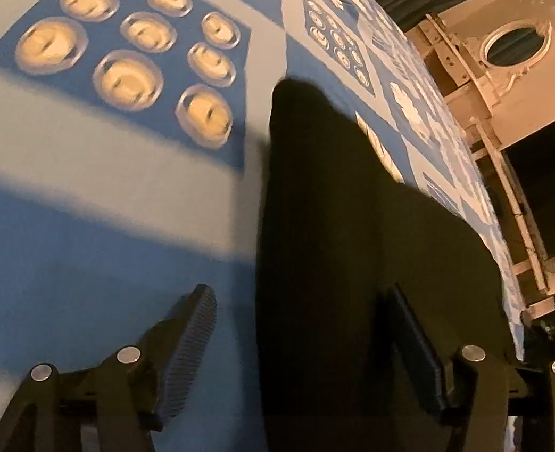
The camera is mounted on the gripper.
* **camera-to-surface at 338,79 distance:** 34.2 cm
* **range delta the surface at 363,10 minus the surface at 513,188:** -90.1 cm
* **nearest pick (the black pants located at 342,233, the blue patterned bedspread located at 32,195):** The blue patterned bedspread
